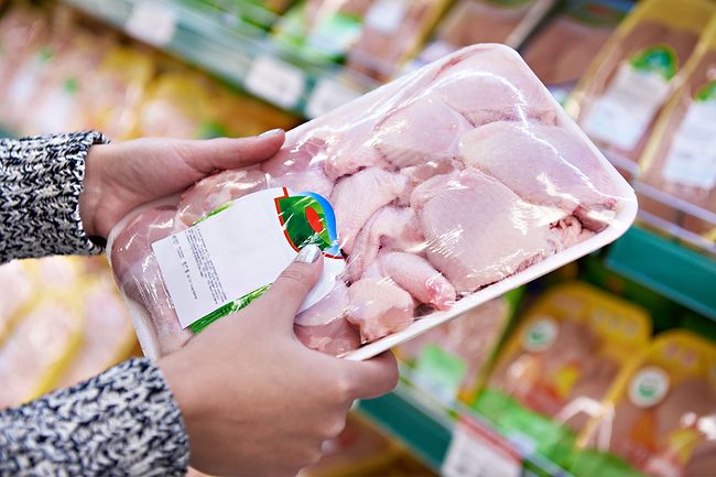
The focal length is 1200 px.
Comparing how far the product label seen at (x=245, y=253) and the shelf price tag seen at (x=275, y=82) are from the camera, the farther is the shelf price tag.
The overall length of the packaged meat product on shelf seen at (x=386, y=213) works out to 11.9 inches.
The span of the product label seen at (x=245, y=253) from edge to edge is 3.0 inches.
Measured end to end, the shelf price tag seen at (x=275, y=82) is approximately 2.2 inches.
